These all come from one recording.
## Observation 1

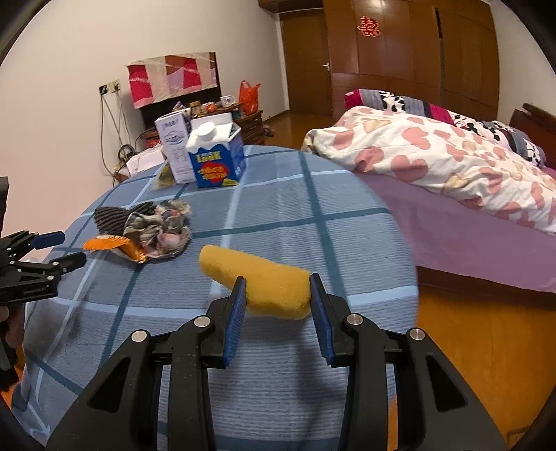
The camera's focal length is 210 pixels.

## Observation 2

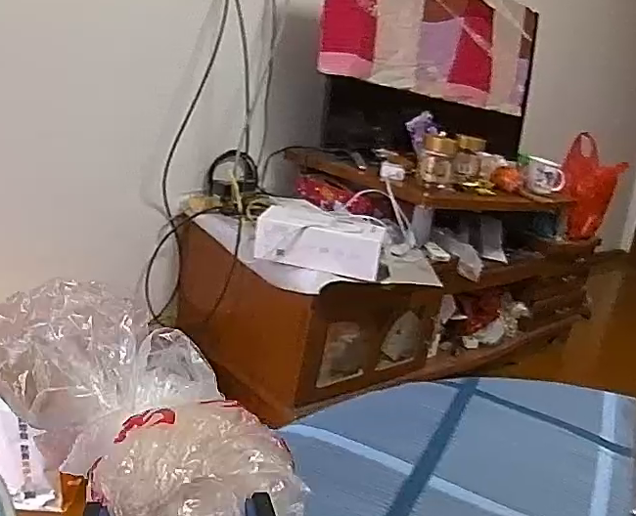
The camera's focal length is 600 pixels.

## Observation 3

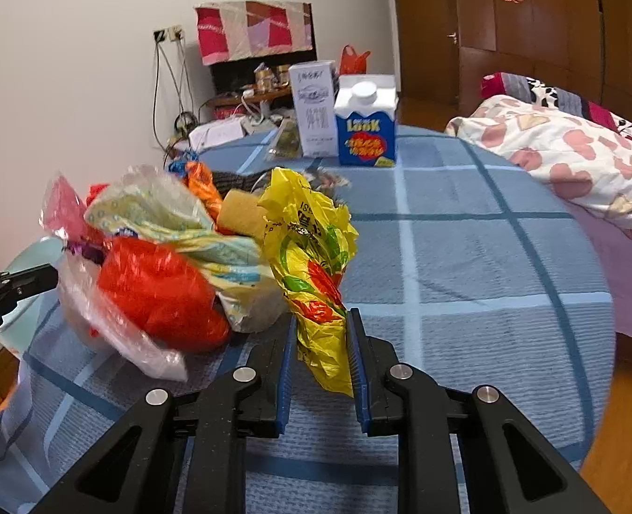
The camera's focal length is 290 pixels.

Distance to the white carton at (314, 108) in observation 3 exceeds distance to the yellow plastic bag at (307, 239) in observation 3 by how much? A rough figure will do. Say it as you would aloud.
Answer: twenty-one centimetres
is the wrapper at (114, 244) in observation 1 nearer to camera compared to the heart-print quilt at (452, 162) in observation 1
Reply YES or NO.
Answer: YES
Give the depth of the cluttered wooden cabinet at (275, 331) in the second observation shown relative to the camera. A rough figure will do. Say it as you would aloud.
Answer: one hundred twenty-four centimetres
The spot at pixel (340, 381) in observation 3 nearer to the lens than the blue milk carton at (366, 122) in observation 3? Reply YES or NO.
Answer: YES
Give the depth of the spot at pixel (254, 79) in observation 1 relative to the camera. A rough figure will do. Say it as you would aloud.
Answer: two hundred fifty-four centimetres
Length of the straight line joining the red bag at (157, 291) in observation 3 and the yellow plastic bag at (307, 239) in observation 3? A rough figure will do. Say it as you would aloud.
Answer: seven centimetres
